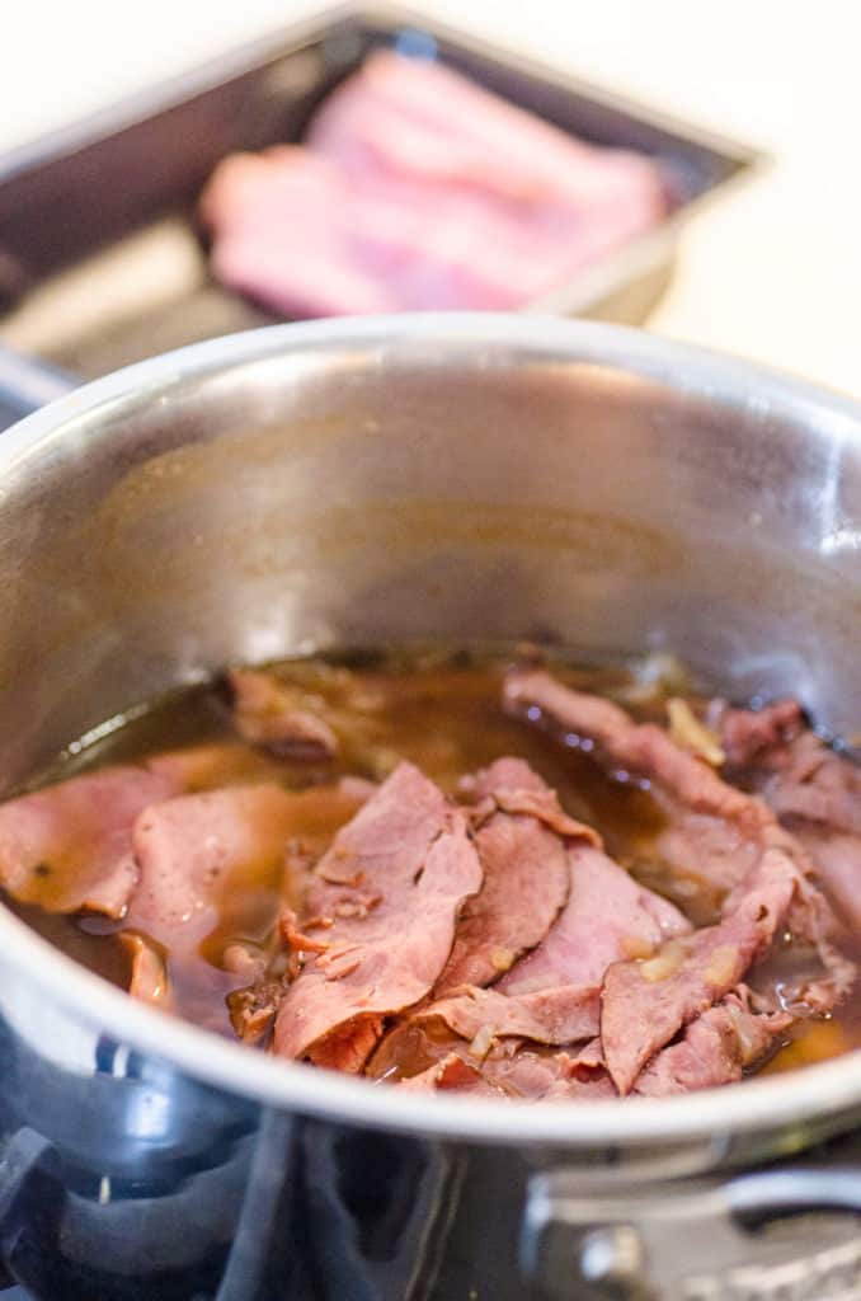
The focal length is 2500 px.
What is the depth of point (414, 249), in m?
0.921
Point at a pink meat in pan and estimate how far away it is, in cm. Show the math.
Position in the image: (420, 200)
Opposite edges: (206, 215), (662, 183)
Size in the image = sqrt((662 - 206)^2 + (215 - 183)^2) = 457 px
Actual size ≈ 17.0 cm
Distance = focal length * actual size / size in the image = 2500 * 17.0 / 457 = 93.0 cm
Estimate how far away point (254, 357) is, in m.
0.714
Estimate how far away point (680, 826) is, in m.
0.731
